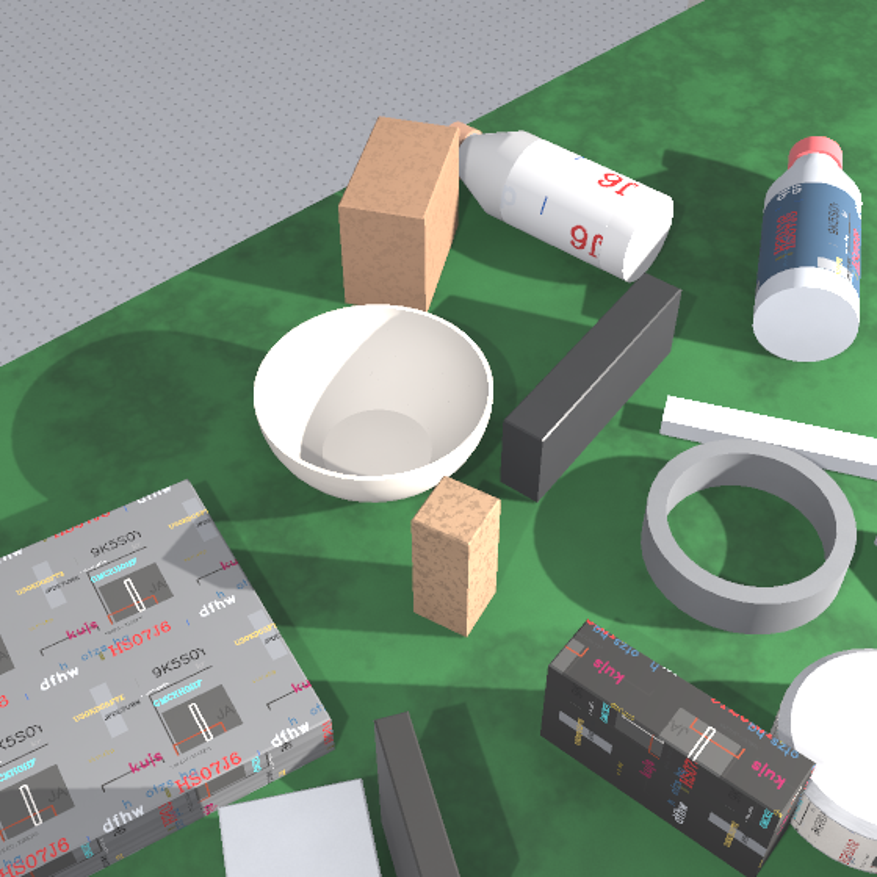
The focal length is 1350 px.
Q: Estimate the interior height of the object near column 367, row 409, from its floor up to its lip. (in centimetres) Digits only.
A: 4.5
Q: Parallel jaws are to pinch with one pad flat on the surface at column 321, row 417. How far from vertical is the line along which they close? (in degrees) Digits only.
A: 43
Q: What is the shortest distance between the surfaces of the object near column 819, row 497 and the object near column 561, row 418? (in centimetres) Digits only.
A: 4.4
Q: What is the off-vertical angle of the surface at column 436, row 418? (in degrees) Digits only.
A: 47
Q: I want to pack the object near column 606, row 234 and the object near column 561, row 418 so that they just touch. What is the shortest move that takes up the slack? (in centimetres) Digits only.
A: 2.9
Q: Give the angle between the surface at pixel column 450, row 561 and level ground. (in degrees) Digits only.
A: 90
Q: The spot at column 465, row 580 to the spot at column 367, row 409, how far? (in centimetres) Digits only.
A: 14.7
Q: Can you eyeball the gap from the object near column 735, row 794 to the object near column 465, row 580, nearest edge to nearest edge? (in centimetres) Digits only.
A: 5.3
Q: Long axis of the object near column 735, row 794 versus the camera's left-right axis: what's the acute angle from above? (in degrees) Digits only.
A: 38
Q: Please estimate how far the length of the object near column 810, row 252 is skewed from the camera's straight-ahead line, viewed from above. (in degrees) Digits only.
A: 13
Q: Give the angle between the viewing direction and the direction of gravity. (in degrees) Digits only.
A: 41
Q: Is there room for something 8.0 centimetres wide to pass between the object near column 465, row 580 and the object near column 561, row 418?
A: no
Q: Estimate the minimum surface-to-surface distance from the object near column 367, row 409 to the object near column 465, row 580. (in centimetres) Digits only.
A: 2.1
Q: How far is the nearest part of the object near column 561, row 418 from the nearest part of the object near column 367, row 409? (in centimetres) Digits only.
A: 0.7
